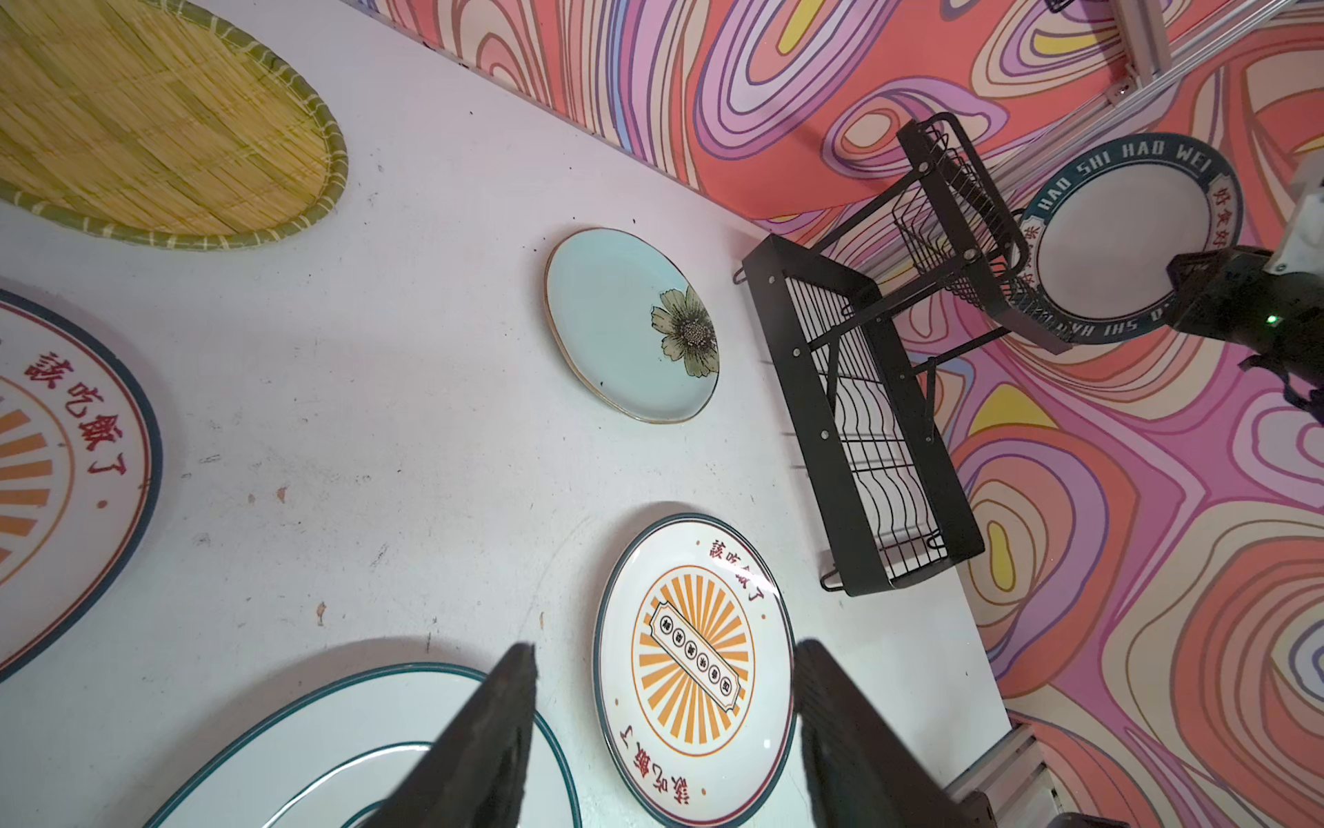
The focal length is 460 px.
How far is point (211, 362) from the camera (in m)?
0.252
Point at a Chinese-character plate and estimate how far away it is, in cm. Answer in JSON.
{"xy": [691, 639], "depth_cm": 36.6}
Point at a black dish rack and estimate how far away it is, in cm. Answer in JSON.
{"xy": [894, 507], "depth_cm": 60.7}
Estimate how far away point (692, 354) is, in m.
0.490
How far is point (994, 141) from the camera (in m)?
0.711
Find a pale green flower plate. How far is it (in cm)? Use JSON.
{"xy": [627, 314], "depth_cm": 46.5}
